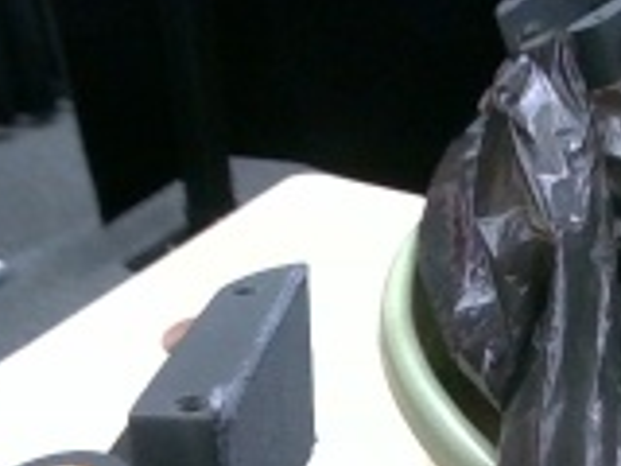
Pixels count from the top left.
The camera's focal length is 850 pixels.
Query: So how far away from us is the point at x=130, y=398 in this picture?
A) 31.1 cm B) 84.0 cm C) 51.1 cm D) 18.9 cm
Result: C
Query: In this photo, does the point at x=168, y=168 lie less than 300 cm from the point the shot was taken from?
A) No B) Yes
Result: B
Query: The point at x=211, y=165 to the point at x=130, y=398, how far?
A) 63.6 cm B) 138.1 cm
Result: B
